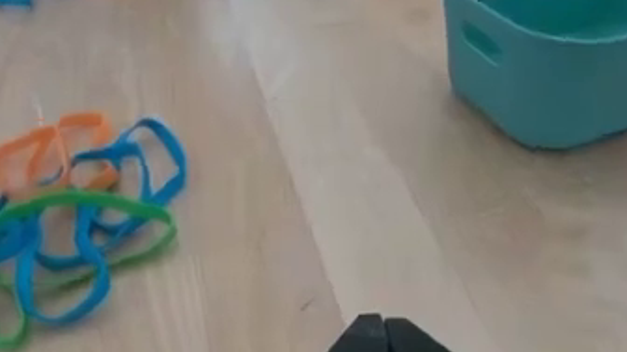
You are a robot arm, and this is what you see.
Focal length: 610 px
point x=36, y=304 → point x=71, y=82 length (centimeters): 16.9
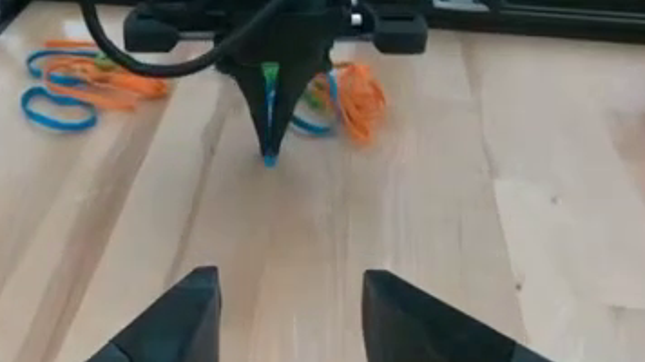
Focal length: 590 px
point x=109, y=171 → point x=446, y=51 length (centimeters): 31.4
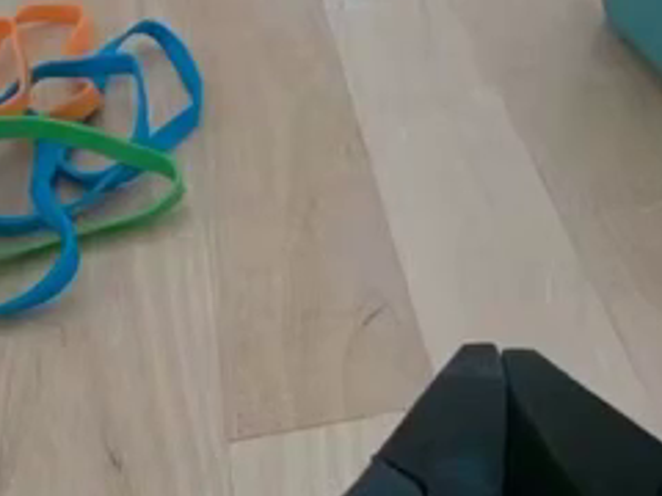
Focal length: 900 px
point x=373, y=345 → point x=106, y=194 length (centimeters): 8.9
